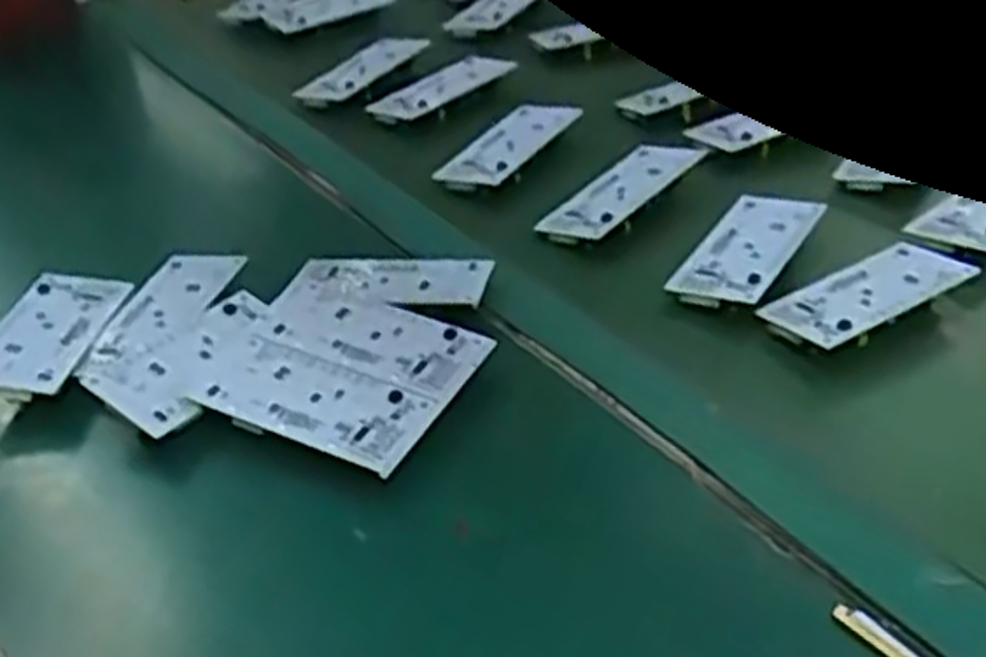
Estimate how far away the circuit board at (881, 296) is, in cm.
60.0
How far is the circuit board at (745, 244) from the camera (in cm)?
64.2
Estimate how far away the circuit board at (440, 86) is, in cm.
84.8
